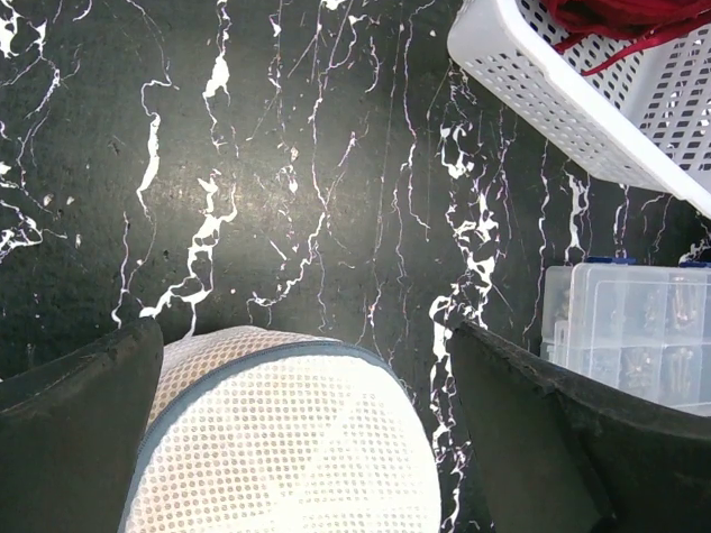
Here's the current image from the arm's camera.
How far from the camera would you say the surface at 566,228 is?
About 43.9 centimetres
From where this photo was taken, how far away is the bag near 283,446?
About 21.8 centimetres
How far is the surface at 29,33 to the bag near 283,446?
About 26.6 centimetres
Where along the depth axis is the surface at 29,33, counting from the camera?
About 25.8 centimetres
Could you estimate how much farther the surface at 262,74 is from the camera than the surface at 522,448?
About 21.5 centimetres
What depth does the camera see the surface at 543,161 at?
About 42.4 centimetres
